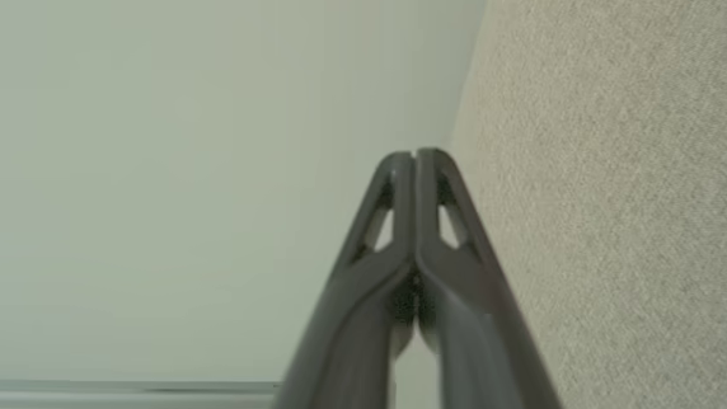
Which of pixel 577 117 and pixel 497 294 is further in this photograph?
pixel 577 117

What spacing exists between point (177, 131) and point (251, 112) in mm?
106

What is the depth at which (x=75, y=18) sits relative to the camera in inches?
29.72

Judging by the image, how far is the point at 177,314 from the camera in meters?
1.116

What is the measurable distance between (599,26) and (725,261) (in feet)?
0.377

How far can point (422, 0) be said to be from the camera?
0.770 metres

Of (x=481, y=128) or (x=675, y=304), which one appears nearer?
(x=675, y=304)

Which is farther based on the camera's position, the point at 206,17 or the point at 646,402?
the point at 206,17

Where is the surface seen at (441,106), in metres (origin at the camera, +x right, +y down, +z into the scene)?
(0.110, -0.139, 0.876)

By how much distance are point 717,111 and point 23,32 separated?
0.802 meters

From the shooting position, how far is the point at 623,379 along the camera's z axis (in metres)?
0.243

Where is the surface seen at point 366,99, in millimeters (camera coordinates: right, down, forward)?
(4, -145, 863)

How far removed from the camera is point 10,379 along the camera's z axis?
1.179m

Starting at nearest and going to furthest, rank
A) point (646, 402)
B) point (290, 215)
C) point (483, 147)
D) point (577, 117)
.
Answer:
point (646, 402), point (577, 117), point (483, 147), point (290, 215)

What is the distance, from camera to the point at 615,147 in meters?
0.243

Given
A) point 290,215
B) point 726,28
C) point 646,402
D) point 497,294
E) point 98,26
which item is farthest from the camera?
point 290,215

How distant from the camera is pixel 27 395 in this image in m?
1.183

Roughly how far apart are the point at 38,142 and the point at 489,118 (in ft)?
2.304

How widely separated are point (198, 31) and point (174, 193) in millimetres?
270

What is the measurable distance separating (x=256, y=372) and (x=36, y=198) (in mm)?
526

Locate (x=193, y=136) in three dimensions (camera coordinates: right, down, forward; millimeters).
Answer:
(-237, -96, 883)

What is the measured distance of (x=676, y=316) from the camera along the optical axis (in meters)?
0.211

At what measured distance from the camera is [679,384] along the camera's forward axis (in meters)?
0.212
